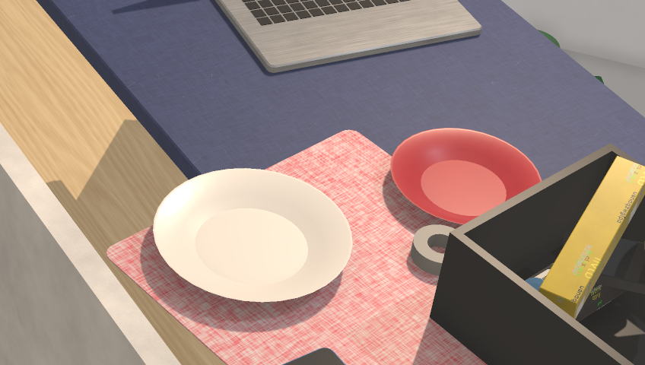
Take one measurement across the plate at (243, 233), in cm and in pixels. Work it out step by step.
Real span ≈ 21.4 cm
Endpoints: (153, 227), (351, 242)
Span in the image = sqrt((351 - 153)^2 + (242 - 227)^2) = 199 px
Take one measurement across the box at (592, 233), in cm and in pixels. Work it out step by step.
Real span ≈ 4.6 cm
Endpoints: (576, 224), (616, 246)
Span in the image = sqrt((616 - 576)^2 + (246 - 224)^2) = 46 px
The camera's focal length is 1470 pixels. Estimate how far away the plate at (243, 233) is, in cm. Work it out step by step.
Depth = focal length * real span / span in the image = 1470 * 21.4 / 199 = 158.1 cm
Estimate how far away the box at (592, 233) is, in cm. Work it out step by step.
Depth = focal length * real span / span in the image = 1470 * 4.6 / 46 = 147.0 cm
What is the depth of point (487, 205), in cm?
169.4
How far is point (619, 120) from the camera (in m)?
1.868
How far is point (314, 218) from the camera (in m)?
1.627
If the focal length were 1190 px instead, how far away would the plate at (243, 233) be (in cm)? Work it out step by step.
Depth = focal length * real span / span in the image = 1190 * 21.4 / 199 = 128.0 cm
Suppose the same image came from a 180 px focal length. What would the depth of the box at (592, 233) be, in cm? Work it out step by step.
Depth = focal length * real span / span in the image = 180 * 4.6 / 46 = 18.0 cm
